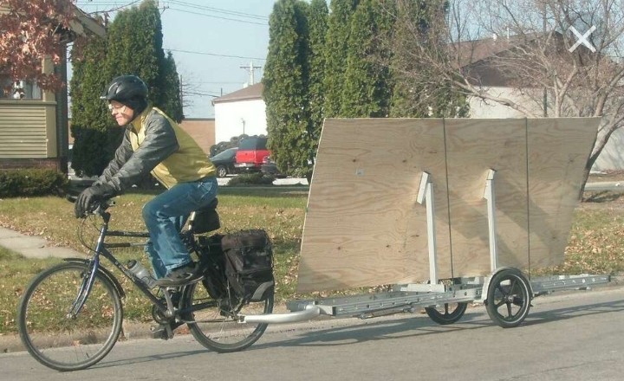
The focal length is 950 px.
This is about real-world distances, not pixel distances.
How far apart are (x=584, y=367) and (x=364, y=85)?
17714 mm

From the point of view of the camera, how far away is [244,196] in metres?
21.0

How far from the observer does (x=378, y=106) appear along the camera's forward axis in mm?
24125

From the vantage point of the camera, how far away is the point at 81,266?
671 cm

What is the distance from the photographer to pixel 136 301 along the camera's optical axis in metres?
9.12

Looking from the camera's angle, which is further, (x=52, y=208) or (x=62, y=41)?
(x=52, y=208)

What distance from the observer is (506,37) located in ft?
69.0

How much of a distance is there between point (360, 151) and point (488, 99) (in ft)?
47.3

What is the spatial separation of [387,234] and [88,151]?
61.6 feet

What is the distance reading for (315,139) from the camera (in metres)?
26.7

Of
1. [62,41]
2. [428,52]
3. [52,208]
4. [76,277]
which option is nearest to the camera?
[76,277]

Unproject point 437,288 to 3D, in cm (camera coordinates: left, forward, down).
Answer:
(-104, 793, 82)

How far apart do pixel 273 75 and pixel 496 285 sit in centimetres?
1900

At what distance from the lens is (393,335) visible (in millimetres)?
8250

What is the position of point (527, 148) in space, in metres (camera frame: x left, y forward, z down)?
(-1.92, 8.47, -0.37)

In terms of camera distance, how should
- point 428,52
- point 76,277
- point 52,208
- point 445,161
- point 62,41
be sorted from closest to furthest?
point 76,277
point 445,161
point 62,41
point 52,208
point 428,52

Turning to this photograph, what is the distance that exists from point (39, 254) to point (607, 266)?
7.33 m

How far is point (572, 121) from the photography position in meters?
8.61

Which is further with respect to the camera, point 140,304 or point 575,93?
point 575,93

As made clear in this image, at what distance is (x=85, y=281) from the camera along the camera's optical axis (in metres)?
6.74

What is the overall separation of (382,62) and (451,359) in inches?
640

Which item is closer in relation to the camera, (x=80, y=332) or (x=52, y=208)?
(x=80, y=332)

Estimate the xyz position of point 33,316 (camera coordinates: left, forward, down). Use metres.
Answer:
(1.97, 6.73, 0.89)
